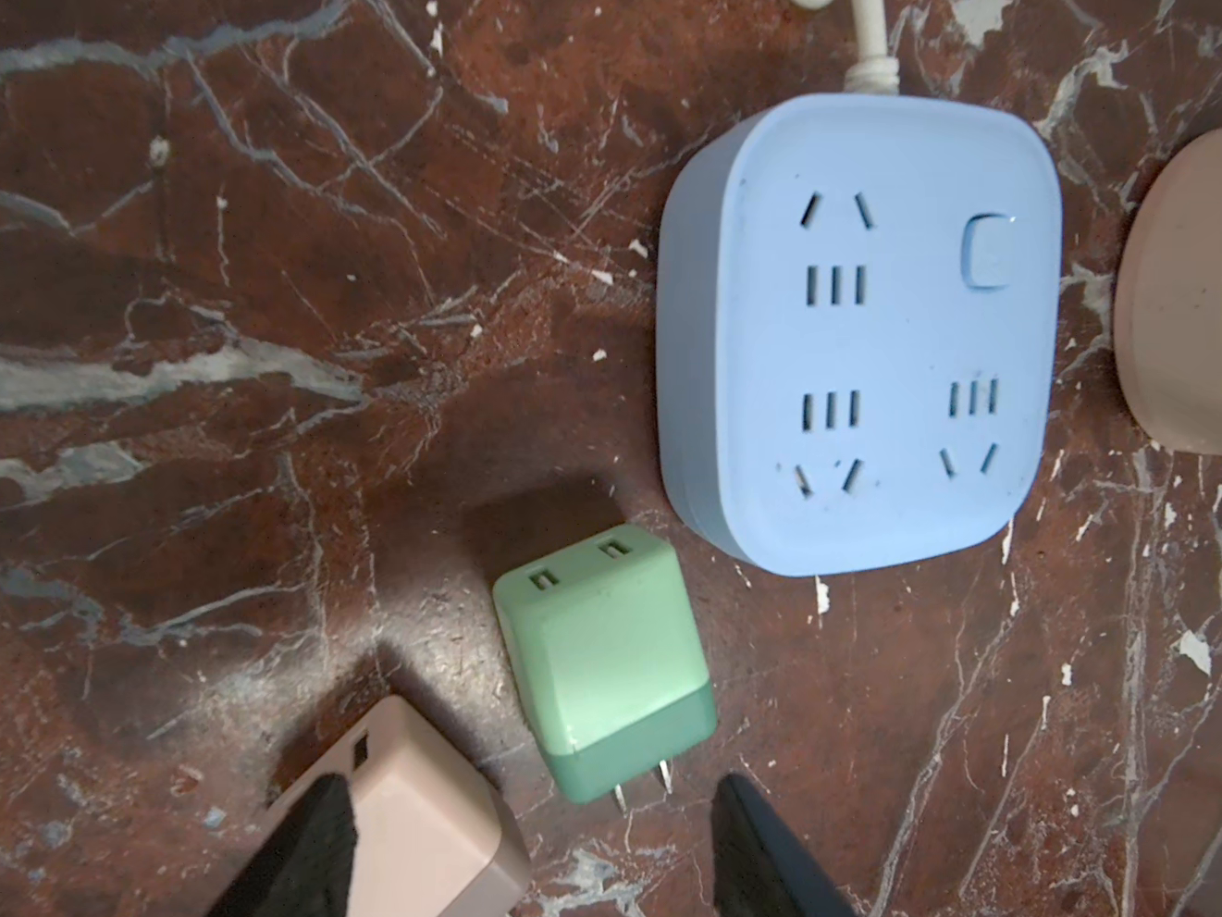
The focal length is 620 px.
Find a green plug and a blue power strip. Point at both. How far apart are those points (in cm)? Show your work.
Green plug: at (602, 665), depth: about 13.5 cm
Blue power strip: at (857, 329), depth: about 13.7 cm
Difference across the image: about 8.8 cm
Depth difference = 13.7 - 13.5 = 0.2 cm
Straight-line distance = sqrt(difference across the image^2 + depth difference^2) = sqrt(8.8^2 + 0.2^2) = 8.8 cm
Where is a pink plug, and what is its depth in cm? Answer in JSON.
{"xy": [420, 852], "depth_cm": 12.7}
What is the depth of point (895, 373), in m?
0.142
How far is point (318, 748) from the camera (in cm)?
14.5
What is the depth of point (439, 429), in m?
0.143
